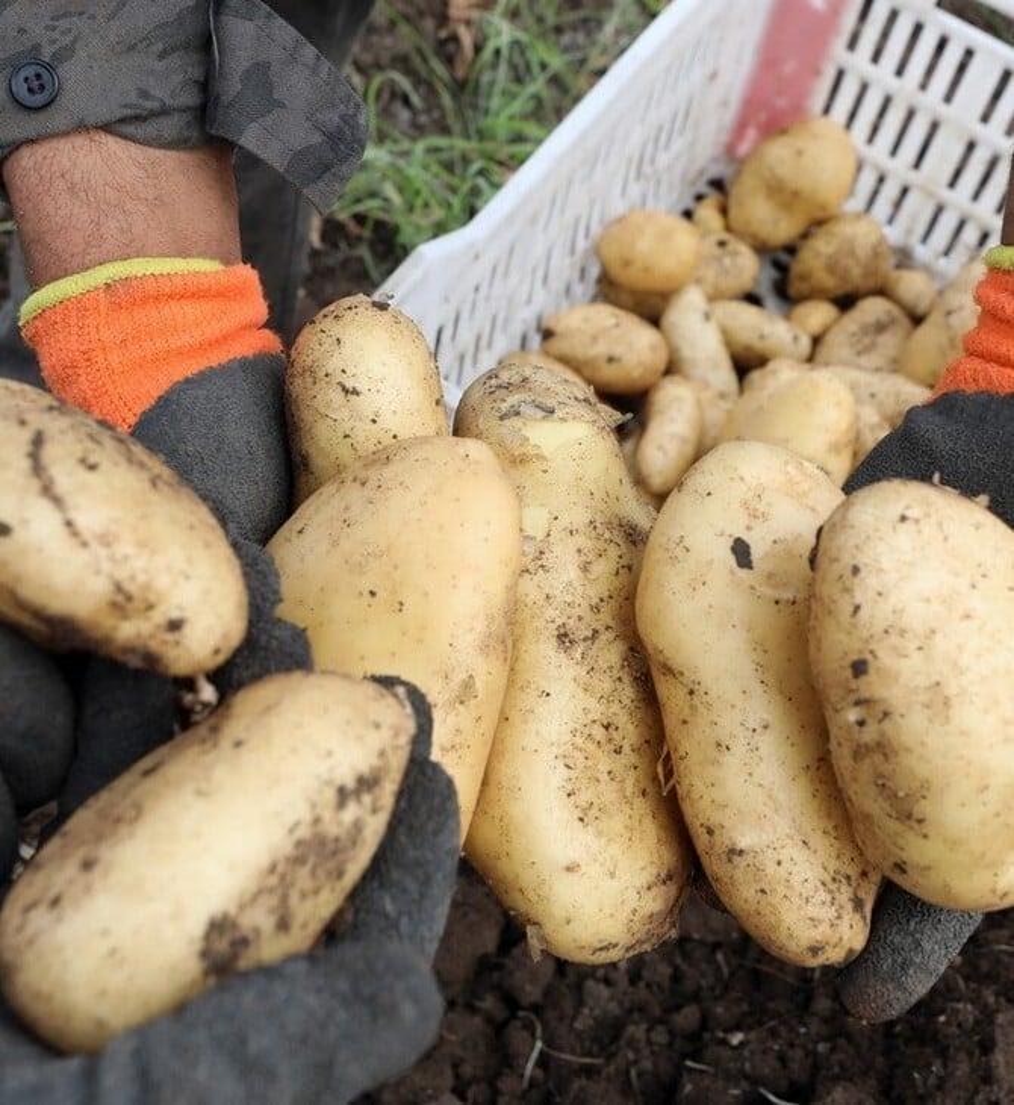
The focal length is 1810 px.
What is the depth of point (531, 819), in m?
0.533
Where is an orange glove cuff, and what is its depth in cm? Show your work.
Location: (146, 335)
Opposite edges: (40, 359), (267, 305)
Span in the image = sqrt((267 - 40)**2 + (359 - 305)**2) = 233 px
Physical span ~ 7.4 cm
Distance = focal length * physical span / span in the image = 1810 * 7.4 / 233 = 57.5 cm
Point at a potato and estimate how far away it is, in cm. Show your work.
Location: (572, 687)
Opposite edges: (550, 374), (595, 960)
Span in the image = sqrt((595 - 550)**2 + (960 - 374)**2) = 588 px
Physical span ~ 17.8 cm
Distance = focal length * physical span / span in the image = 1810 * 17.8 / 588 = 54.8 cm
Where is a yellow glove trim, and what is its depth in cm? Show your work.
Location: (109, 277)
Opposite edges: (21, 305), (220, 262)
Span in the image = sqrt((220 - 21)**2 + (305 - 262)**2) = 204 px
Physical span ~ 6.5 cm
Distance = focal length * physical span / span in the image = 1810 * 6.5 / 204 = 57.7 cm
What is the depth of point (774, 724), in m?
0.527
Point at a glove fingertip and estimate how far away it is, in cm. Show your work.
Location: (902, 955)
Opposite edges: (851, 1013), (945, 908)
Span in the image = sqrt((945 - 851)**2 + (1013 - 908)**2) = 141 px
Physical span ~ 4.2 cm
Distance = focal length * physical span / span in the image = 1810 * 4.2 / 141 = 53.9 cm
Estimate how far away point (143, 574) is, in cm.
45.1
